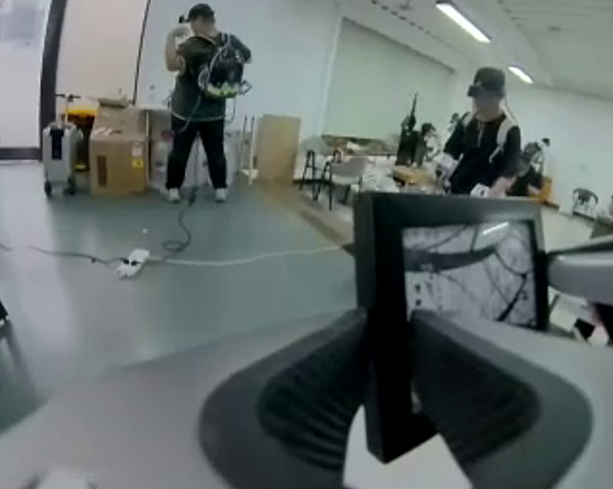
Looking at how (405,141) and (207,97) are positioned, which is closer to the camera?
(207,97)

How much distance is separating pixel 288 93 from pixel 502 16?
2.919 metres

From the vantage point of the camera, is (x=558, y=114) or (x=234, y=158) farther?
(x=558, y=114)

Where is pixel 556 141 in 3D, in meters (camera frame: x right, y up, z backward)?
(4.787, 1.796, -4.040)

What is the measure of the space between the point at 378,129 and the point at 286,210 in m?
2.889

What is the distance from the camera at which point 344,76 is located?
12.326ft

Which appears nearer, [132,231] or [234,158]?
[132,231]

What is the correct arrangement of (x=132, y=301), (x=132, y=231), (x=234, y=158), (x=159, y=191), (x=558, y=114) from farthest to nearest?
1. (x=558, y=114)
2. (x=234, y=158)
3. (x=159, y=191)
4. (x=132, y=231)
5. (x=132, y=301)

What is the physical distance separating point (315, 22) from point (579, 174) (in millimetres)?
5511

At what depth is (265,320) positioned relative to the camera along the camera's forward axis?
1473 millimetres

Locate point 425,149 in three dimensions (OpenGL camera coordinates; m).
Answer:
(2.116, 1.688, -4.743)

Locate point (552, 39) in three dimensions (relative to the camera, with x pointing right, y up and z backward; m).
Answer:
(3.149, 2.592, -2.267)

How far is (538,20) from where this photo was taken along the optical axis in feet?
6.445

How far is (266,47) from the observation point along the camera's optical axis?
3.034 meters

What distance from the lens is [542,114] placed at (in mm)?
4039

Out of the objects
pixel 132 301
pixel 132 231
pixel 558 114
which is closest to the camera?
pixel 132 301

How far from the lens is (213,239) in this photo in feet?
6.876

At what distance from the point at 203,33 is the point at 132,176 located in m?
1.336

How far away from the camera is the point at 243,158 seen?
3.363 m

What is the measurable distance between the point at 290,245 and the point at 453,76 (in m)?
5.030

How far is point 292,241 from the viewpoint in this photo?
2.199 meters

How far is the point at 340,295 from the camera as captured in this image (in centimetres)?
168.3

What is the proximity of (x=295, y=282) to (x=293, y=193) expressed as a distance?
1.913m
